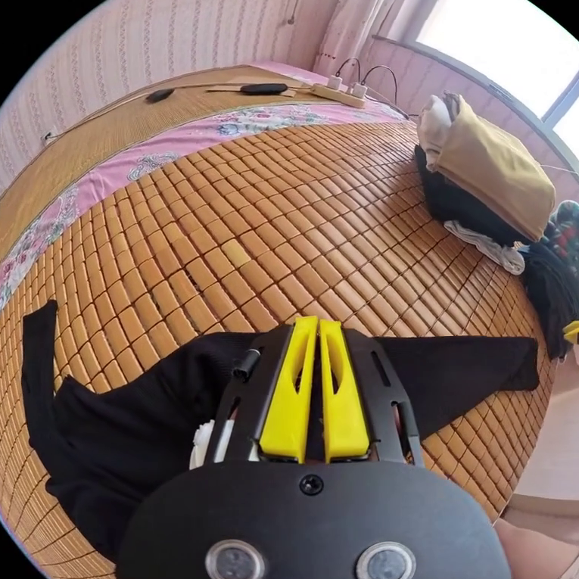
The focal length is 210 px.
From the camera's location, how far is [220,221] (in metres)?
0.34

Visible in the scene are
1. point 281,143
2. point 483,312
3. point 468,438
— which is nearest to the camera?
point 468,438

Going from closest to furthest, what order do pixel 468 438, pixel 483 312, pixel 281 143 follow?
pixel 468 438 → pixel 483 312 → pixel 281 143

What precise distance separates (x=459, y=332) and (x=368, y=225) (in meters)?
0.26

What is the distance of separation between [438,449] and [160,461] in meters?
0.38

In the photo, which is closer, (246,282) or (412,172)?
(246,282)

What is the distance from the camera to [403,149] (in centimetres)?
57.3

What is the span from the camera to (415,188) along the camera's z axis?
18.27 inches

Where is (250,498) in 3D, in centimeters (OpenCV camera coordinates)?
(-1.2, 5.2, 3.7)

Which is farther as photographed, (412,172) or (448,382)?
(412,172)

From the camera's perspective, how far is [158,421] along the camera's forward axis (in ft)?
0.62

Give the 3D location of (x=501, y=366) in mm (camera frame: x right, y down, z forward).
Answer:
(410, 138, 258)

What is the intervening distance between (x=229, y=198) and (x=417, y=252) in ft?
1.19

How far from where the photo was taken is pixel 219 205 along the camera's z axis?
35.5 centimetres

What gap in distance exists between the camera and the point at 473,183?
29.7cm

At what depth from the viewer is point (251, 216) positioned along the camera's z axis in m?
0.35

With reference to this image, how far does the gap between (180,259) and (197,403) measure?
20.3cm

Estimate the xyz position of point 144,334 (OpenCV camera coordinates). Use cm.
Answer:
(-19.8, 5.4, 24.9)

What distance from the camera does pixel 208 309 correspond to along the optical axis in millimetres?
273

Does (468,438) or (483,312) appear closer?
(468,438)

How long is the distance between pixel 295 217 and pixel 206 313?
0.21 meters

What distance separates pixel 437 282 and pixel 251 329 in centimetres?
33.9

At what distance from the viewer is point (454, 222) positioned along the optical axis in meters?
0.40
